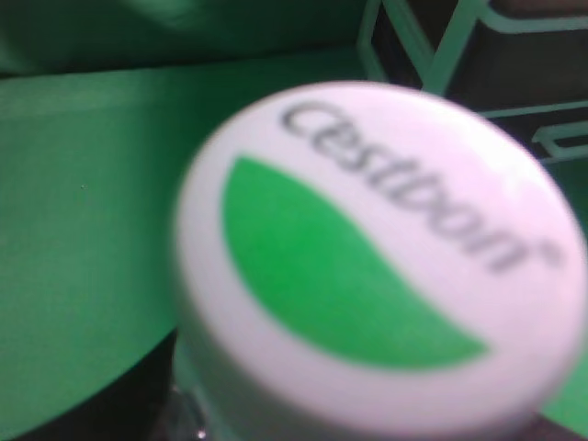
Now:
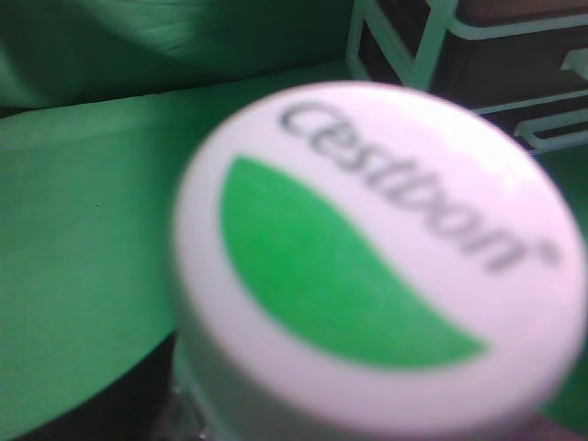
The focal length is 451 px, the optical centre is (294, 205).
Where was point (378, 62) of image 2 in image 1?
[394, 53]
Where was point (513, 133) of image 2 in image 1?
[529, 139]
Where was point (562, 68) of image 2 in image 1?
out of view
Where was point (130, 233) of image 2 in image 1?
[115, 218]
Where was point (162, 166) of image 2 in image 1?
[153, 148]
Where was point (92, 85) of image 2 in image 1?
[83, 55]
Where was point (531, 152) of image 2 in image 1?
[545, 159]
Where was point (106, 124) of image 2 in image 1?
[95, 98]
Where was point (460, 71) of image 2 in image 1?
[486, 67]
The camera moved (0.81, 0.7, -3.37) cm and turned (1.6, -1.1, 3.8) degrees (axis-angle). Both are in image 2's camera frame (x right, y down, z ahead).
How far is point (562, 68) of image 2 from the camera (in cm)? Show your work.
Same point in image 1: out of view, so can't triangulate
Depth ≈ 42.5 cm
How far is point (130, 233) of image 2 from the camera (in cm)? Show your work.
Same point in image 1: (115, 218)
Lens distortion: small
Corrected for the turn = (115, 218) rotated by (-1.6, 1.1, -3.8) degrees = (126, 242)
Shift in y = 242 − 233 = 9 px, too small to triangulate
Depth ≈ 48.8 cm
